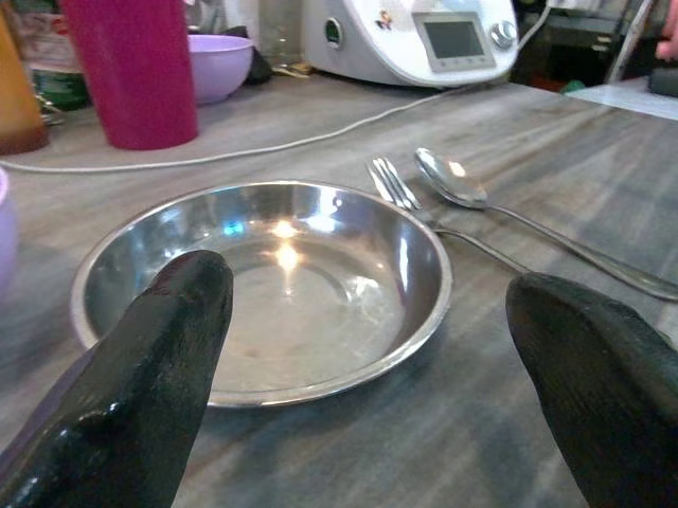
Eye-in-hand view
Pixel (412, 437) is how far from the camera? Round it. 6 in.
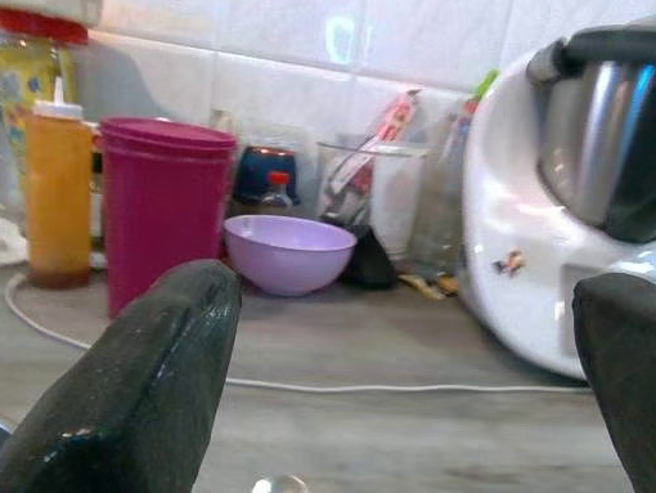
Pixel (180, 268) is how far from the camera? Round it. 4 in.
